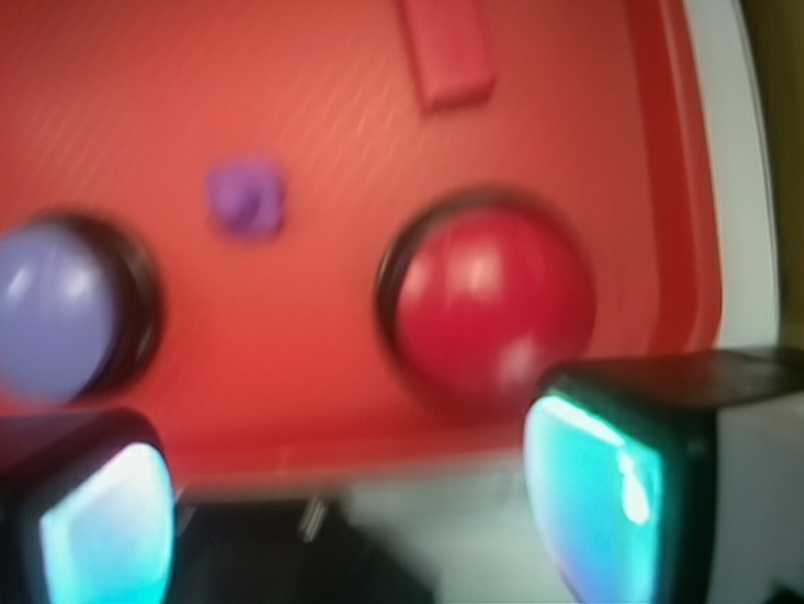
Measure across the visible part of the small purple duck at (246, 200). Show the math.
Physical size: about 2.9 cm
Edge pixels: (209, 200), (283, 200)
Size in the image = 283 - 209 = 74 px
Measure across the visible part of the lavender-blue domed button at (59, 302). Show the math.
Physical size: about 7.5 cm
Edge pixels: (34, 219), (87, 395)
Size in the image = sqrt((87 - 34)^2 + (395 - 219)^2) = 184 px
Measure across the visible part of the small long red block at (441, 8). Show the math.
Physical size: about 3.0 cm
Edge pixels: (402, 18), (479, 0)
Size in the image = sqrt((479 - 402)^2 + (18 - 0)^2) = 79 px
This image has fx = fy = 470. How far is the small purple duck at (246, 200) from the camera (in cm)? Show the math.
Depth = focal length * physical size / size in the image = 470 * 2.9 / 74 = 18.4 cm
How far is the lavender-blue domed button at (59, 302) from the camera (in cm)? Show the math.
Depth = focal length * physical size / size in the image = 470 * 7.5 / 184 = 19.2 cm
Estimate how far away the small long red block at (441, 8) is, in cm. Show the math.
Depth = focal length * physical size / size in the image = 470 * 3.0 / 79 = 17.8 cm
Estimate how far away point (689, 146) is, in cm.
17.5
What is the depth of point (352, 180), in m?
0.20
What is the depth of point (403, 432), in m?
0.20
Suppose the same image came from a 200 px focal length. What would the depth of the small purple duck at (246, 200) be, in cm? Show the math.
Depth = focal length * physical size / size in the image = 200 * 2.9 / 74 = 7.8 cm
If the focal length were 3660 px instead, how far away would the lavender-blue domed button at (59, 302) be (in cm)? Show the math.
Depth = focal length * physical size / size in the image = 3660 * 7.5 / 184 = 149.2 cm
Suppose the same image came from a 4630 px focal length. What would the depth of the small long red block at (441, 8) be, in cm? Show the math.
Depth = focal length * physical size / size in the image = 4630 * 3.0 / 79 = 175.8 cm
